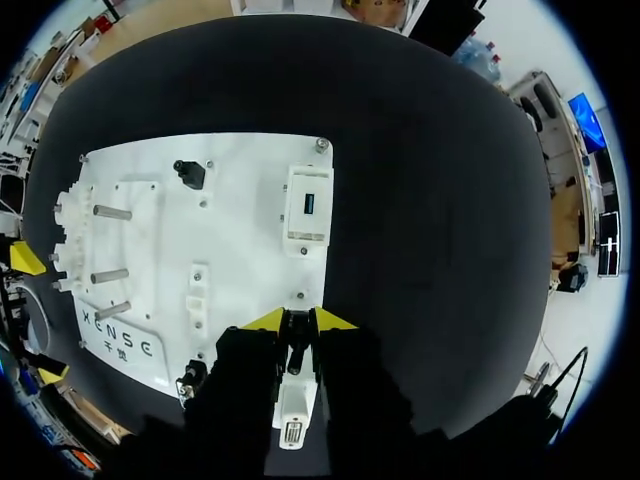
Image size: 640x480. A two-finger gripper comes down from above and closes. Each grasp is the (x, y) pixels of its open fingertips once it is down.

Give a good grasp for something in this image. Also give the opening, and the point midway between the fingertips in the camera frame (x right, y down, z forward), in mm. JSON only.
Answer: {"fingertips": [[176, 178], [226, 182]], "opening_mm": 42, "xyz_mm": [-75, -37, 128]}

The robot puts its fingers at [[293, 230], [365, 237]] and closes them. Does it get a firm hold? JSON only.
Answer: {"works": false, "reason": "finger_hits_object"}

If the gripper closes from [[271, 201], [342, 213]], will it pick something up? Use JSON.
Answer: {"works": true}

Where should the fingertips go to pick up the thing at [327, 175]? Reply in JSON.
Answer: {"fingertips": [[270, 205], [344, 212]]}

